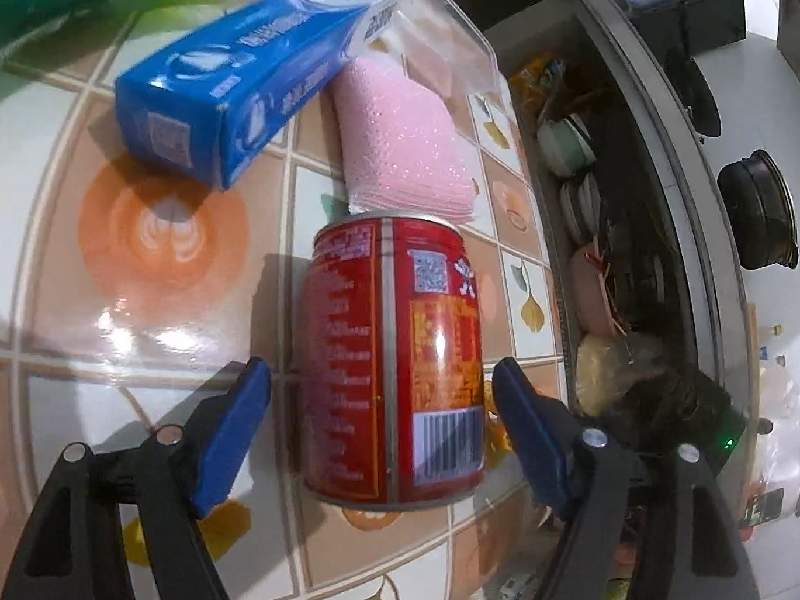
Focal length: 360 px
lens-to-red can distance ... 0.091 m
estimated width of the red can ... 0.055 m
